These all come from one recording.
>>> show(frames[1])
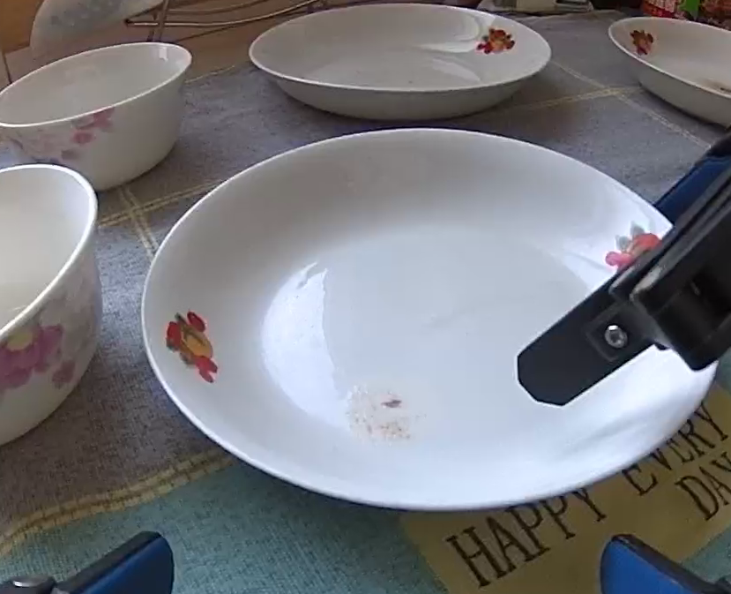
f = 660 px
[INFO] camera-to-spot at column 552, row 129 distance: 346 mm
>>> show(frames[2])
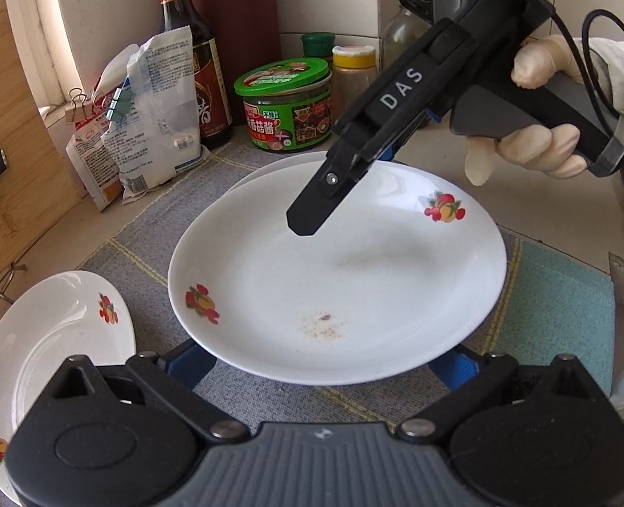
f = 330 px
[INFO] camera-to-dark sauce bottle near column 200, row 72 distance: 286 mm
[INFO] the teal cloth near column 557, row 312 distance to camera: 177 mm
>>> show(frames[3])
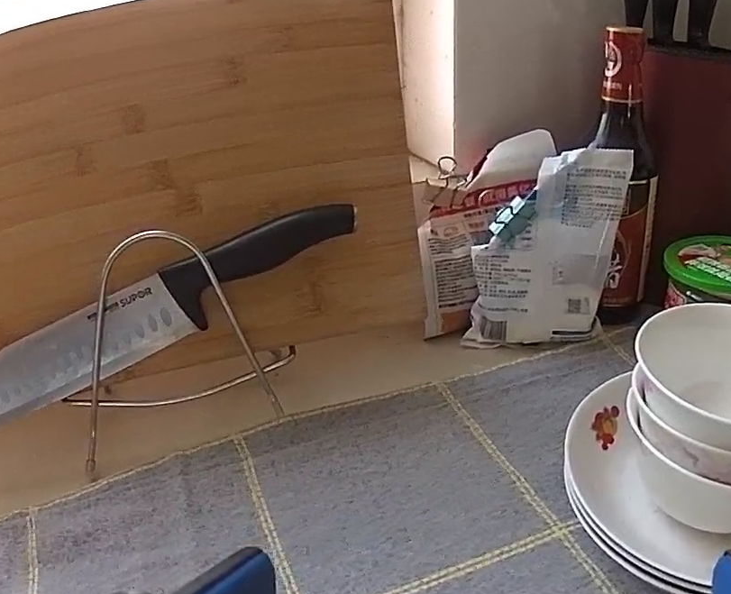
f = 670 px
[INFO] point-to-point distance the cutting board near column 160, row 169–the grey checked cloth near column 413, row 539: 276 mm
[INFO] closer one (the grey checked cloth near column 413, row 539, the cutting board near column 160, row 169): the grey checked cloth
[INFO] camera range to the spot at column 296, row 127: 434 mm
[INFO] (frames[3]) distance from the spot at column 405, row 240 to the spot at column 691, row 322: 200 mm
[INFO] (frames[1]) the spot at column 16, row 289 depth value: 221 mm
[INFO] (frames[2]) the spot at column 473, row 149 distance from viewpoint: 160 mm
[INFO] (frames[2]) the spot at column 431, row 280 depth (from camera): 159 mm
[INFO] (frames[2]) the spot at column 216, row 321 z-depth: 139 mm
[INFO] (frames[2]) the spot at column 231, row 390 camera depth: 170 mm
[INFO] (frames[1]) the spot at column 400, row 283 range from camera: 233 mm
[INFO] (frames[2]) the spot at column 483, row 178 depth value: 162 mm
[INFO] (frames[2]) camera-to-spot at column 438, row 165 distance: 301 mm
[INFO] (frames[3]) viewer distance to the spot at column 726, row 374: 320 mm
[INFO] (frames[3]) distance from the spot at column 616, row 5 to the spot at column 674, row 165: 165 mm
